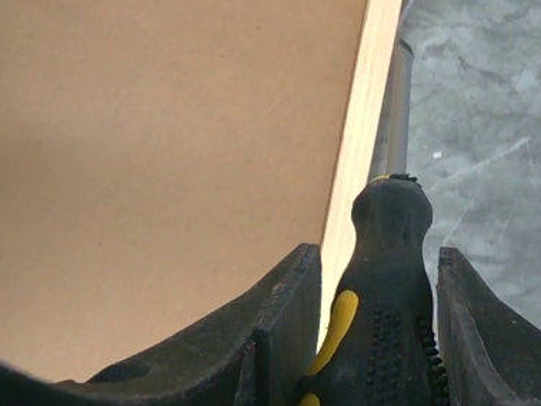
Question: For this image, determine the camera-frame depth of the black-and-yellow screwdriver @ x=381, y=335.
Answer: About 11.4 cm from the camera.

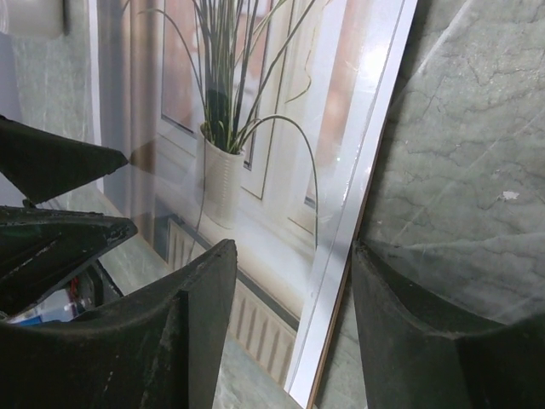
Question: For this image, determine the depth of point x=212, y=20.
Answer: About 19.2 cm from the camera.

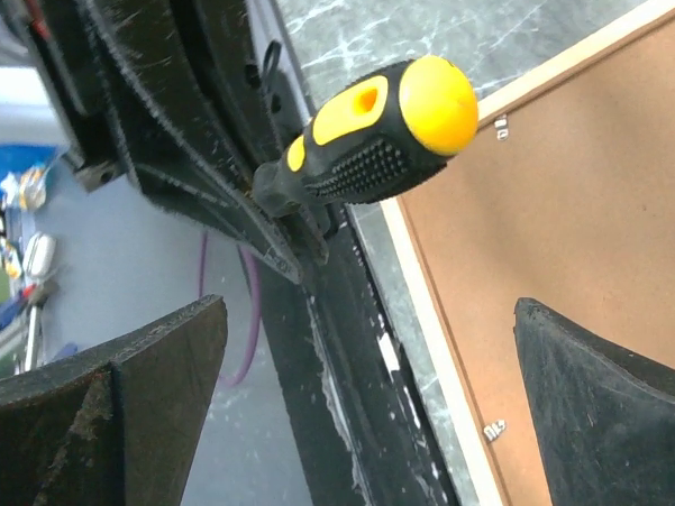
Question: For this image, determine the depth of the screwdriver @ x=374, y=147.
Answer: About 10.5 cm from the camera.

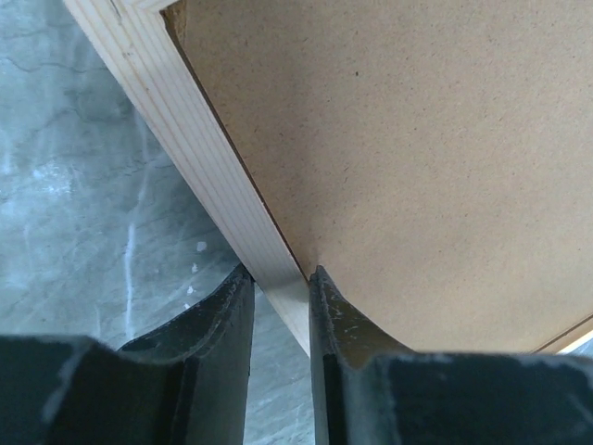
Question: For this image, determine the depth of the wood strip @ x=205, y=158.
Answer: About 10.9 cm from the camera.

